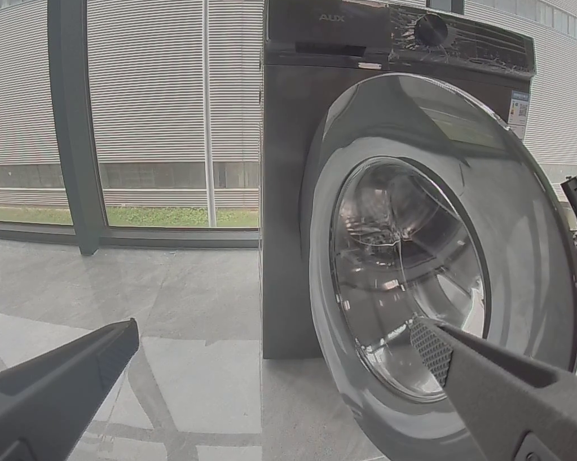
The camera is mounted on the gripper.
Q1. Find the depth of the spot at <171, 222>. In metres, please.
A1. 1.235 metres

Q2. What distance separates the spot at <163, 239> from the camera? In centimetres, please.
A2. 119.9 centimetres

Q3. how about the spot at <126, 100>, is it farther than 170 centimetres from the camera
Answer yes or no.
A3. No

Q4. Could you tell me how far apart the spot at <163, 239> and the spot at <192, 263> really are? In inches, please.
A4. 7.4 inches

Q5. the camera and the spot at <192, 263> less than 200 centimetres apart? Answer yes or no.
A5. Yes

